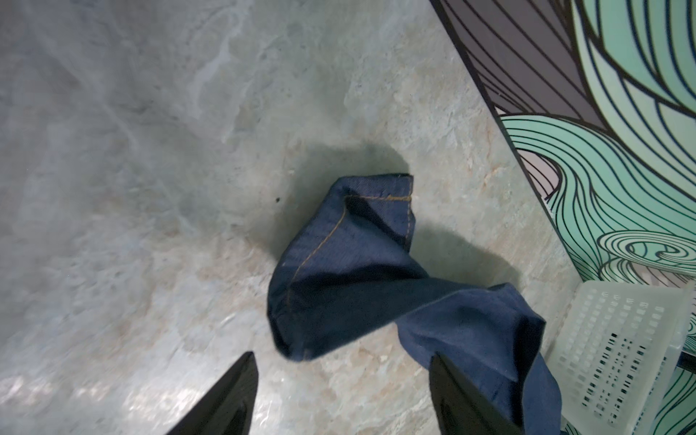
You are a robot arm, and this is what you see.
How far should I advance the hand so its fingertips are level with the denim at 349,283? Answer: Approx. 60 millimeters.
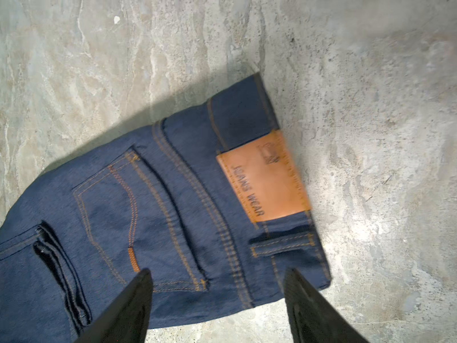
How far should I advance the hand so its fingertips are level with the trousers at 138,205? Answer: Approx. 110 millimeters.
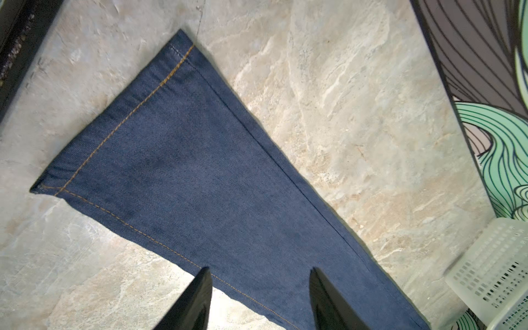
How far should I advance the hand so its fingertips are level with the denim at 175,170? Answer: Approx. 95 millimeters.
